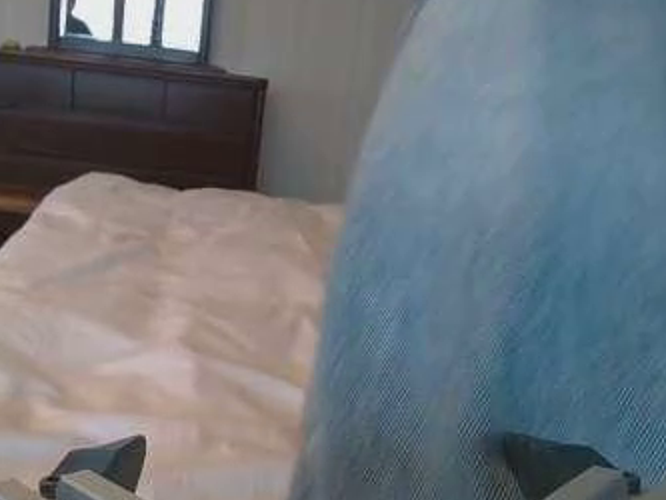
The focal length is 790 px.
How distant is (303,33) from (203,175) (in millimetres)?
885

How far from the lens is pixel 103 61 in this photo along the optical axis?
3025 mm

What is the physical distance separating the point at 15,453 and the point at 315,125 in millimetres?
3286

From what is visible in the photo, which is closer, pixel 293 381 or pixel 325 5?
pixel 293 381

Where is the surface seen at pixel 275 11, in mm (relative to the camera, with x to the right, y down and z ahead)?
(-266, -1071, 3556)

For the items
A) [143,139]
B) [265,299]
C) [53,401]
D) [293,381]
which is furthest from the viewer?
[143,139]

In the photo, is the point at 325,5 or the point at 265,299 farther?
the point at 325,5

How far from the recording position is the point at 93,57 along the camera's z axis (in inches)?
122.08

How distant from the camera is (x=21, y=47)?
10.883 ft

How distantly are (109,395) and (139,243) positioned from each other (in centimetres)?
56.3

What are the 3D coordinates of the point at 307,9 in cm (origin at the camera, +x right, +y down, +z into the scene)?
(-12.3, -108.5, 358.3)

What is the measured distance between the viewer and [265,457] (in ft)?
1.879

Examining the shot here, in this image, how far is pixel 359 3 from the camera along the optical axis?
3625 mm

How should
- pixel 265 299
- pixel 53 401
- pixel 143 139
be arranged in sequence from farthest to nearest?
1. pixel 143 139
2. pixel 265 299
3. pixel 53 401

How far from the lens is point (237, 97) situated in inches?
123.65

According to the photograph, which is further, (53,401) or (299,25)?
(299,25)

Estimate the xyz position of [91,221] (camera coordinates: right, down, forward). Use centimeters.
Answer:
(-38.9, -4.6, 124.5)

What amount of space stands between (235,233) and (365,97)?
2.541m

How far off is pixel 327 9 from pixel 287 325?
117.43 inches

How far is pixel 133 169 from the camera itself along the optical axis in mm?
3124

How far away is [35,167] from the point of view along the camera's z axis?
3042 millimetres

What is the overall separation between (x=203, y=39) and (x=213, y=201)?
2.087 metres

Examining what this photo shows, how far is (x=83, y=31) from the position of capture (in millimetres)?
3387
